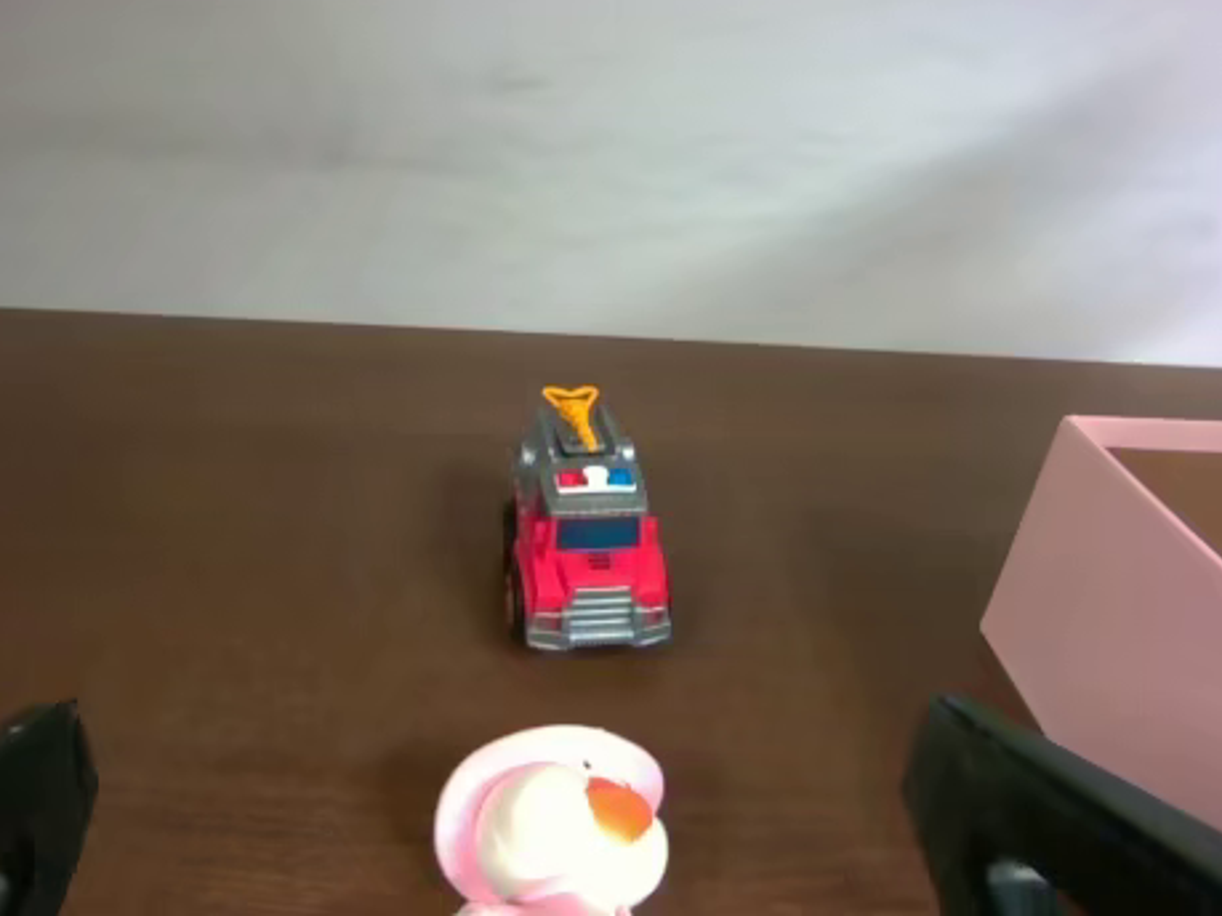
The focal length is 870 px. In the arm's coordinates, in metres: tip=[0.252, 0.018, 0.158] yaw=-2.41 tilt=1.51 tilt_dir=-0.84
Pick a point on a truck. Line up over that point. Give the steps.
Truck: pixel (584, 552)
Where the gripper would land: below the image
Offset right in the image ~ 0.034 m
Offset up in the image ~ 0.205 m
Image right, in the arm's axes = (cos(yaw), sin(yaw)) = (cos(-2.41), sin(-2.41)) = (-0.744, -0.668)
Image up, in the arm's axes = (-sin(yaw), cos(yaw)) = (0.668, -0.744)
Move = offset right * image right + offset up * image up = 0.034 * (-0.744, -0.668) + 0.205 * (0.668, -0.744) = (0.112, -0.175) m
Target = tip + move = (0.252, 0.018) + (0.112, -0.175) = (0.364, -0.157) m
Length of the move = sqrt(0.112**2 + (-0.175)**2) = 0.208 m
Lined up to begin with (within 0.02 m)? 0.208 >= 0.02, so no
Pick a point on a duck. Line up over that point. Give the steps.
Duck: pixel (547, 826)
Where the gripper would land: below the image
Offset right in the image ~ 0.015 m
Offset up in the image ~ 0.081 m
Image right, in the arm's axes = (cos(yaw), sin(yaw)) = (cos(-2.41), sin(-2.41)) = (-0.744, -0.668)
Image up, in the arm's axes = (-sin(yaw), cos(yaw)) = (0.668, -0.744)
Move = offset right * image right + offset up * image up = 0.015 * (-0.744, -0.668) + 0.081 * (0.668, -0.744) = (0.043, -0.070) m
Target = tip + move = (0.252, 0.018) + (0.043, -0.070) = (0.295, -0.052) m
Length of the move = sqrt(0.043**2 + (-0.070)**2) = 0.082 m
Lined up to begin with (within 0.02 m)? 0.082 >= 0.02, so no
